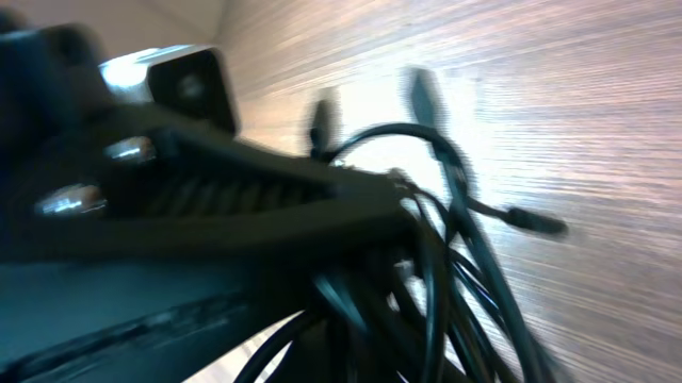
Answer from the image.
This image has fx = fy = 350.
**Depth ordering question: the surface at x=254, y=219 in front of the surface at x=616, y=219 relative to the camera? Answer yes or no.**
Yes.

**Could you estimate how far the surface at x=409, y=53 is from the camera, in cm?**
Roughly 33.8 centimeters.

**If I'm looking through this camera, how far away is the surface at x=392, y=300, in cm?**
Roughly 7.8 centimeters.

**How far from the surface at x=376, y=211 is the surface at x=616, y=219, in cm?**
Roughly 19.4 centimeters.

**Okay, how far behind the surface at x=376, y=211 does the surface at x=637, y=261 sit, in cm?**
Roughly 11.2 centimeters.

**depth of the surface at x=150, y=140
[cm]**
Roughly 8.4 centimeters.

**What's the distance between the surface at x=150, y=140 and the surface at x=392, y=300, in cm?**
Roughly 6.9 centimeters.

